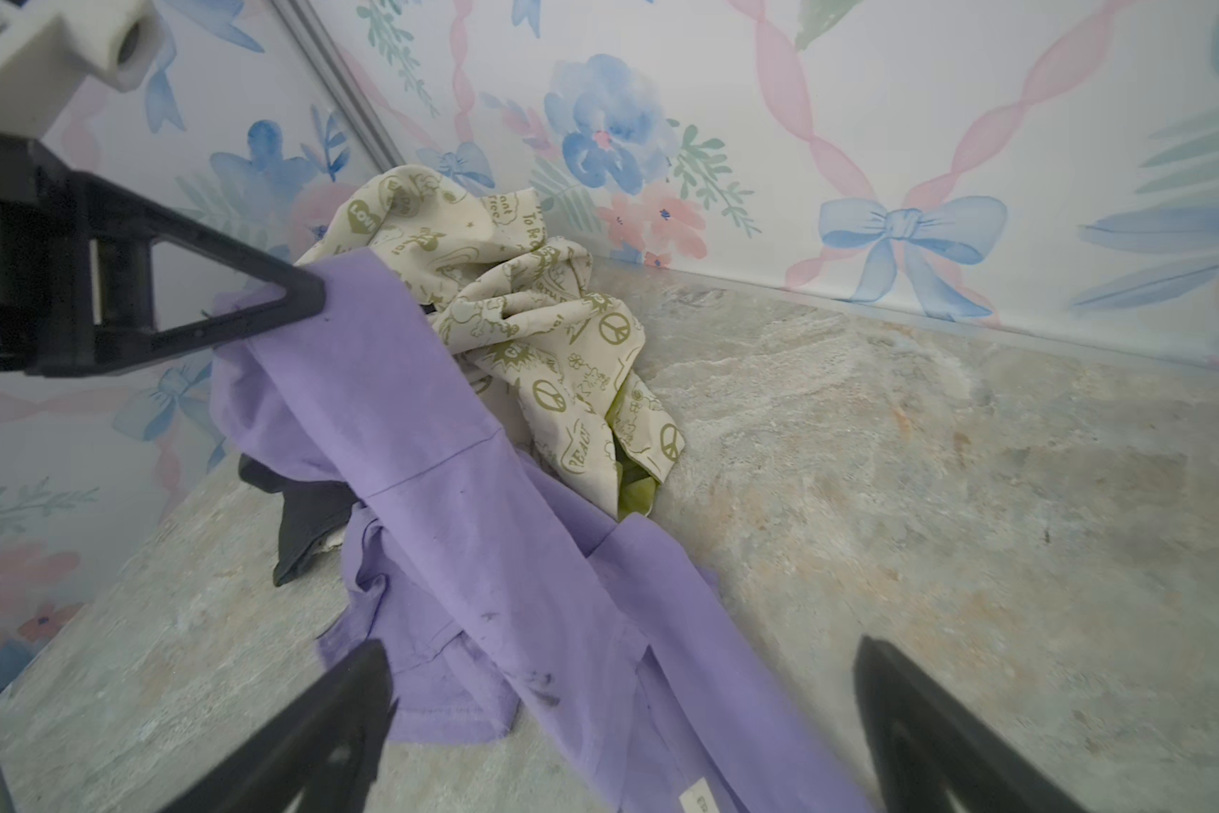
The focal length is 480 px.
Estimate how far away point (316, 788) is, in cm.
7.4
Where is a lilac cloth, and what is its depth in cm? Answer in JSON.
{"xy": [611, 640], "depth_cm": 27.1}
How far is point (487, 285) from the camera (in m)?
0.369
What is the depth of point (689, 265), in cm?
57.7
